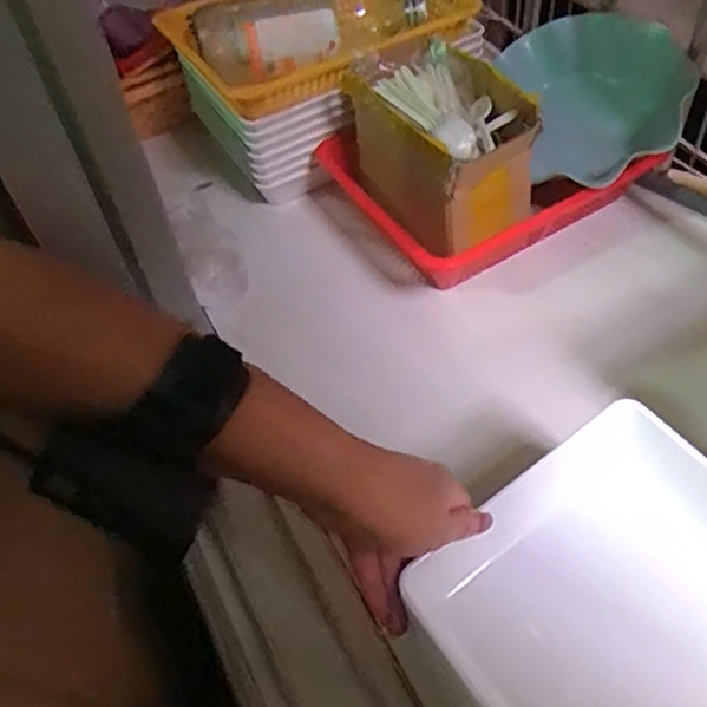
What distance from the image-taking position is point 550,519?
1.505ft

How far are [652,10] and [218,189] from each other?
1.641 ft

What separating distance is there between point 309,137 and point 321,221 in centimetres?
9.1

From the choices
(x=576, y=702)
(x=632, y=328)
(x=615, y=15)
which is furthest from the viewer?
(x=615, y=15)

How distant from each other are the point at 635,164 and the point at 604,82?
13.3cm

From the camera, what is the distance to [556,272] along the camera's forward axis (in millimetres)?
689

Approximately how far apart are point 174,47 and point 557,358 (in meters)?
0.544

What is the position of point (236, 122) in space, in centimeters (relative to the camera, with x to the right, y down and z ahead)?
(-11.3, -22.4, 68.4)

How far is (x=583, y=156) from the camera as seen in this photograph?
76.7cm

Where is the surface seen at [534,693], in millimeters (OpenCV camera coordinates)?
(111, 205, 452)

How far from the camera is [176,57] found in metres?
0.809

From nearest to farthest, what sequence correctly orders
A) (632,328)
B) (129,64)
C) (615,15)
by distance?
1. (632,328)
2. (615,15)
3. (129,64)

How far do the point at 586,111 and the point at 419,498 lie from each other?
1.812 feet

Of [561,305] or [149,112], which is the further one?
[149,112]

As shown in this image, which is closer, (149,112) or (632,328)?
(632,328)

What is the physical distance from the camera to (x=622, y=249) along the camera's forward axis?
0.694 m

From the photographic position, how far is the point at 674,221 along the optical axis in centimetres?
70.7

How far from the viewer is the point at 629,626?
454 mm

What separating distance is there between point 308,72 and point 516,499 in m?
0.453

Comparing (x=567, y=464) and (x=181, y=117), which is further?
(x=181, y=117)

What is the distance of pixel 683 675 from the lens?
1.452 feet

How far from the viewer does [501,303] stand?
0.674m

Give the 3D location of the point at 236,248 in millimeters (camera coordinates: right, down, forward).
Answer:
(-123, -112, 759)
